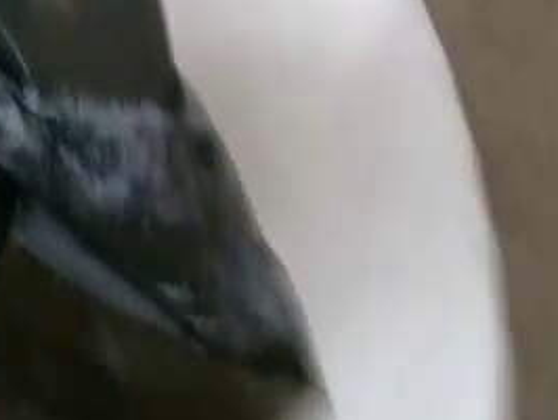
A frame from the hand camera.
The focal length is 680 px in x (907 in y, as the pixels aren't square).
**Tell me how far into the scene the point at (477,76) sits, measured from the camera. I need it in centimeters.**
Around 55.1 centimeters.

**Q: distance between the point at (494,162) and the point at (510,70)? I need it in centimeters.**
Around 6.0 centimeters.

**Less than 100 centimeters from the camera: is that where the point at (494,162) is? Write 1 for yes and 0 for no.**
1

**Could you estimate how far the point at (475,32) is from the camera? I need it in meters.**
Around 0.562 meters.

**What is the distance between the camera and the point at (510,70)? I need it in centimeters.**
Around 54.0 centimeters.

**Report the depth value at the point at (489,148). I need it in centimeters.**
Around 53.0 centimeters.

